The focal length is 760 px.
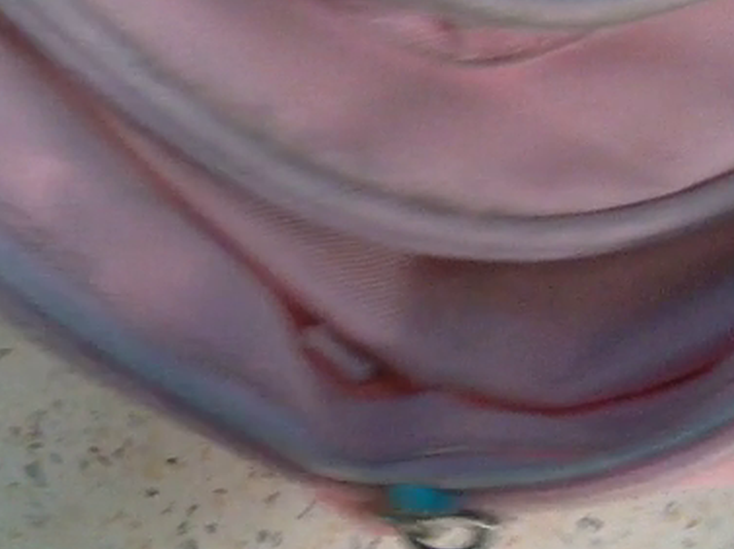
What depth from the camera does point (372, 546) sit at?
0.436ft

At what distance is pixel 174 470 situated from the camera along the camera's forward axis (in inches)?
4.97

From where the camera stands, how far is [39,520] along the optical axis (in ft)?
0.394

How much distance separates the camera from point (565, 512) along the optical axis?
0.141 m

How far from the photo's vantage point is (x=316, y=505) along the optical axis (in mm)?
131

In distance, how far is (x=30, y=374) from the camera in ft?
0.401

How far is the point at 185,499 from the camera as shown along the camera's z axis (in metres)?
0.126

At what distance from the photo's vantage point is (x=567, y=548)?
14.2cm

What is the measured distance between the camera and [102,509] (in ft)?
0.402
